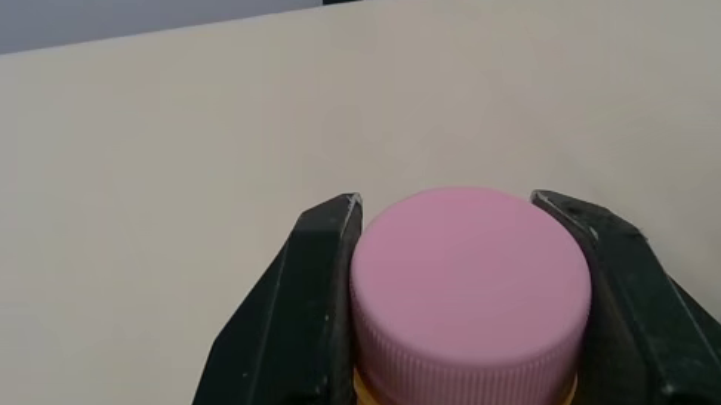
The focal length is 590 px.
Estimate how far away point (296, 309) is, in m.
0.065
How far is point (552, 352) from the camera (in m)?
0.066
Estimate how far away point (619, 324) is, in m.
0.065
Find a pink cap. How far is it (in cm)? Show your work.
Pixel: (468, 297)
Edge pixels: (354, 322), (587, 322)
Span in the image = 587 - 354 = 233 px
Real span ≈ 2.8 cm
Depth = focal length · real span / span in the image = 590 · 2.8 / 233 = 7.1 cm
